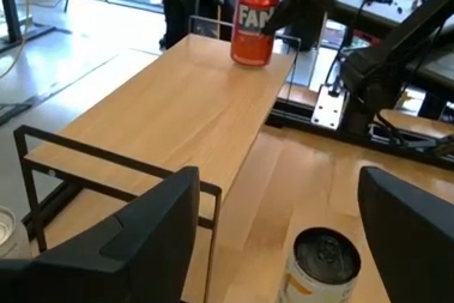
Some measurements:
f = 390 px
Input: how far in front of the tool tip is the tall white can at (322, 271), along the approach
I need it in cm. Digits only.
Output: 13.9
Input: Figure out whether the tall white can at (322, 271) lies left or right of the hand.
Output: right
